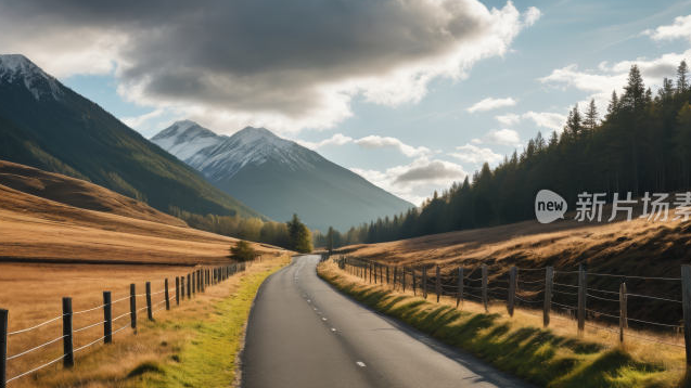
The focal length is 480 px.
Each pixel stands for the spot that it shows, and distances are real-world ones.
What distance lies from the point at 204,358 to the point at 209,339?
300cm

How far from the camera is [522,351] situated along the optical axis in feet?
40.5

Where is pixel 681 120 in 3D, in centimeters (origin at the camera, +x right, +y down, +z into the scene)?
(4688, -1015, 6768)

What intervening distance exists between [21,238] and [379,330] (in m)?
71.3

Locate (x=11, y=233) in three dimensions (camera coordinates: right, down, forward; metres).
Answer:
(-51.65, 6.17, 73.70)

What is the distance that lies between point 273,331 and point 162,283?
31.1m

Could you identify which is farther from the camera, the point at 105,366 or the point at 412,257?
the point at 412,257

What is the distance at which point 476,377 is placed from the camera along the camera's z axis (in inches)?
425

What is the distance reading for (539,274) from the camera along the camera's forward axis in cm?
3150

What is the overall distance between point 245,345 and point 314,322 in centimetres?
529

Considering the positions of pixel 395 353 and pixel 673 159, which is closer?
pixel 395 353

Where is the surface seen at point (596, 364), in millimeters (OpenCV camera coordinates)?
(5308, 3627, 10130)

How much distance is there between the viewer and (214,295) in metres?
28.9

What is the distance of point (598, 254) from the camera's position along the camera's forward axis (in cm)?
2940

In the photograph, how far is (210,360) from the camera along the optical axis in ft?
41.6

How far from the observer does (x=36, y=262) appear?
2295 inches

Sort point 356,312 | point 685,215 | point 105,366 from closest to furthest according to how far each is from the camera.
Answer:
point 105,366 → point 356,312 → point 685,215

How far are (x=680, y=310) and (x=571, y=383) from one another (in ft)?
40.1

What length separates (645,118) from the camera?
257 ft

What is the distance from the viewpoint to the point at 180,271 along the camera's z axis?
63.2m

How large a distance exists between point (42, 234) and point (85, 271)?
27.7 metres

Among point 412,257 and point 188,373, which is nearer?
point 188,373

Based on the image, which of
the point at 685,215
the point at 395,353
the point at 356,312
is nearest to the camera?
the point at 395,353
